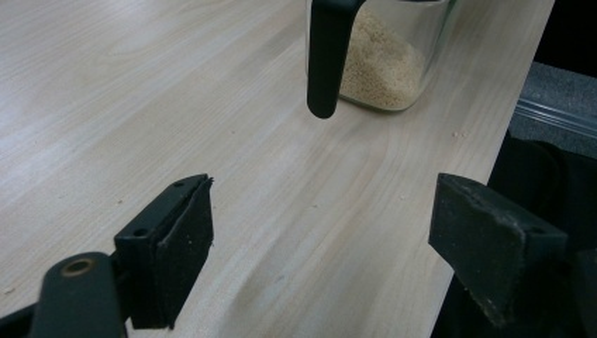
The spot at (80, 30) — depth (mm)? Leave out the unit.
247
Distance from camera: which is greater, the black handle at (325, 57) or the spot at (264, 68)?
spot at (264, 68)
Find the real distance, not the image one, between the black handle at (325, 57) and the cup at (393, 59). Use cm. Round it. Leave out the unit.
4
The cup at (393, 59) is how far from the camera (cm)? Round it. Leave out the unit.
15
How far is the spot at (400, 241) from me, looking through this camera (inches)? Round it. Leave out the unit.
5
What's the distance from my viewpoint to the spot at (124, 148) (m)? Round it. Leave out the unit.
0.17
